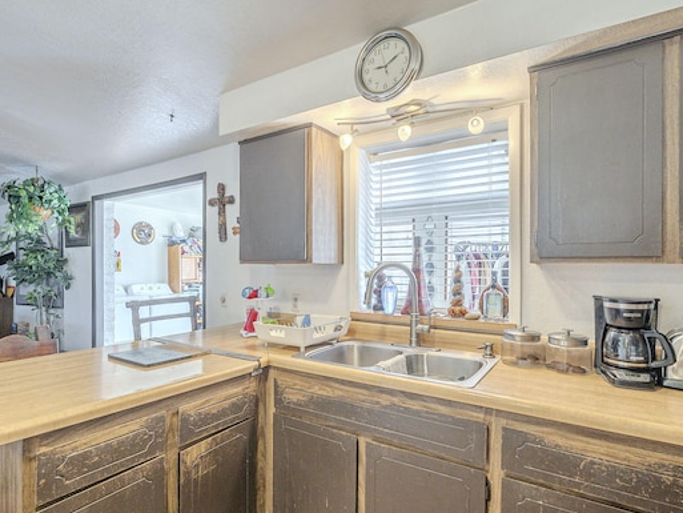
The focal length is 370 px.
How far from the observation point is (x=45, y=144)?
3.17 m

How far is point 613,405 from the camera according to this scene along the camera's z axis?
41.2 inches

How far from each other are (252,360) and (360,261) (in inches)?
35.4

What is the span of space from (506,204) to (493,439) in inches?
44.8

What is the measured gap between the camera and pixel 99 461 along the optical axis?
1161 mm

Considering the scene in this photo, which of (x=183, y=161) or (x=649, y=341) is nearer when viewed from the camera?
(x=649, y=341)

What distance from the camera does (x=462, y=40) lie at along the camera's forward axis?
1470 millimetres

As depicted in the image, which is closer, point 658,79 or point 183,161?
point 658,79

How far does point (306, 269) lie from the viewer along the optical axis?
97.6 inches

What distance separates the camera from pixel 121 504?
1.21m

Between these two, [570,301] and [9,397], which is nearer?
[9,397]

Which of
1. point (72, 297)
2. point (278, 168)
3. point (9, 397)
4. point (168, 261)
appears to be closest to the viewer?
point (9, 397)

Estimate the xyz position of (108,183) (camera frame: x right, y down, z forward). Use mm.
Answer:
(-2555, -801, 4209)

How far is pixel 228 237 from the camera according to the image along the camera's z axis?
298cm

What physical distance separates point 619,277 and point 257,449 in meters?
1.73

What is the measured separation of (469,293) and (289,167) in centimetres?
120

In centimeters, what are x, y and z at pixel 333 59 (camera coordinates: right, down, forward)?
(-3, -96, 183)

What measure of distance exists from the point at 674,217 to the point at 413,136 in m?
1.25

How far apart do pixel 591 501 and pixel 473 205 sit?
1349 millimetres

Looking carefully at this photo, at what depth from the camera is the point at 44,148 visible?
3.27 metres

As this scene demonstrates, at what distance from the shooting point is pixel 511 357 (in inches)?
59.5

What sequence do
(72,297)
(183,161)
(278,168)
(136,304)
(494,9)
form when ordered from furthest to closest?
(72,297) → (183,161) → (136,304) → (278,168) → (494,9)

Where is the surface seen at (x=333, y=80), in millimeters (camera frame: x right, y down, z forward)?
(-35, -851, 1824)
